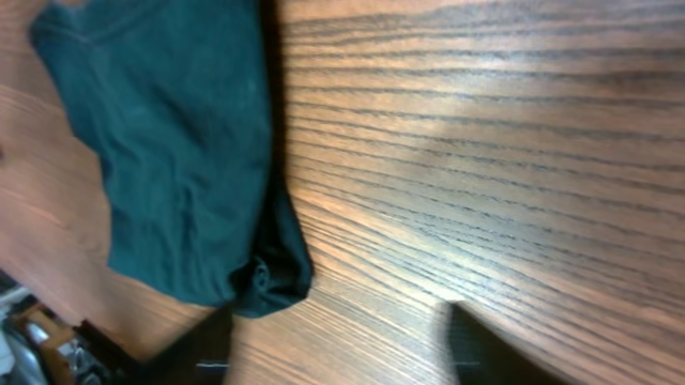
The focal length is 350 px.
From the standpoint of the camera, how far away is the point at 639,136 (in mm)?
119

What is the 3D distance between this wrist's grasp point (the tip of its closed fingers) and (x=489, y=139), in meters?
0.10

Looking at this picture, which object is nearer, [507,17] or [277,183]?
[507,17]

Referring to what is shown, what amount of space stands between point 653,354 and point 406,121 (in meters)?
0.14

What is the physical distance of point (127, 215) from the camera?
0.27 metres

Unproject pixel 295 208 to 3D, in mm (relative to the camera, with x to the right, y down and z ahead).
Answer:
(-27, 11, 216)

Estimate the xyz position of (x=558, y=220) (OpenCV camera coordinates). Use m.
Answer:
(0.091, 0.012, 0.143)

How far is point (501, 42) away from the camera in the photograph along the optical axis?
5.10 inches

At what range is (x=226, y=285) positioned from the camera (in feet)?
0.75

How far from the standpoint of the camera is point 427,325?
199 millimetres

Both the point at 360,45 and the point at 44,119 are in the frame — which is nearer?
the point at 360,45

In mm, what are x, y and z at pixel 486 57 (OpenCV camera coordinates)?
(57, -52, 134)

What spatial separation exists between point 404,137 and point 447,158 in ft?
0.07

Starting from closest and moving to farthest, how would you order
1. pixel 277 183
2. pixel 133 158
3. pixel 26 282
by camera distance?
pixel 277 183, pixel 133 158, pixel 26 282

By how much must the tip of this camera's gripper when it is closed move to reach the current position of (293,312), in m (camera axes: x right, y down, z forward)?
(-0.034, 0.056, 0.164)

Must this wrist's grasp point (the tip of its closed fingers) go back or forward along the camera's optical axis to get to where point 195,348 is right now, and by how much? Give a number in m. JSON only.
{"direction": "back", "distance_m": 0.030}

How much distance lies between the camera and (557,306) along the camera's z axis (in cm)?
15.6

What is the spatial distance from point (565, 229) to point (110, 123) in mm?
285

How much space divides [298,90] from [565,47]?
0.12 metres

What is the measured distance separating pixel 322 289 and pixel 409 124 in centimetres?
12.8

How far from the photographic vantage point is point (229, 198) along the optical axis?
21.2 centimetres

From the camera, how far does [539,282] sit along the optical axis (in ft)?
0.51

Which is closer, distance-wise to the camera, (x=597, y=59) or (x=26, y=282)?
(x=597, y=59)

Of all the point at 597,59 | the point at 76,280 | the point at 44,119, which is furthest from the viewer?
the point at 76,280

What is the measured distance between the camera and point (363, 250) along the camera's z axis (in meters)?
0.20

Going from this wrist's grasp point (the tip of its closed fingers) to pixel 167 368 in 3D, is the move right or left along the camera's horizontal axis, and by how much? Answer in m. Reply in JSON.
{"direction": "left", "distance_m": 0.029}

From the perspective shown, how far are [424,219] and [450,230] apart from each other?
1.3 cm
